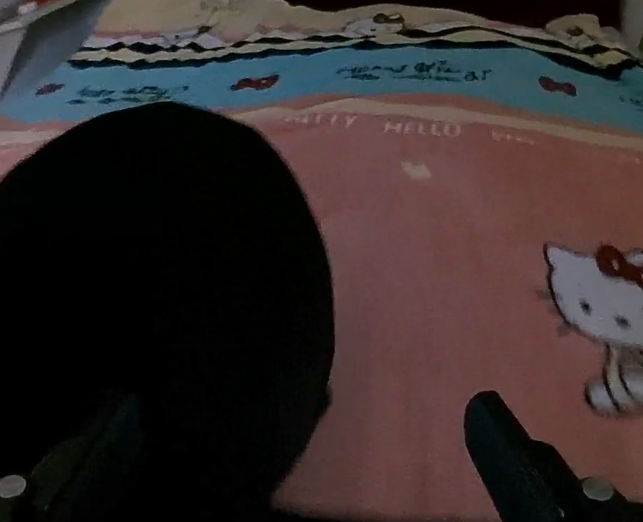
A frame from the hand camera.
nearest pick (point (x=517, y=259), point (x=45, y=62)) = Point (x=517, y=259)
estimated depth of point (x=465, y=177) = 51.0 cm
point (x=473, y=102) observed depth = 66.1 cm
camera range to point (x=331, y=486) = 26.1 cm
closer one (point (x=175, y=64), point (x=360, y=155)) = Point (x=360, y=155)
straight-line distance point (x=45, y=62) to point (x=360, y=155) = 111.9 cm
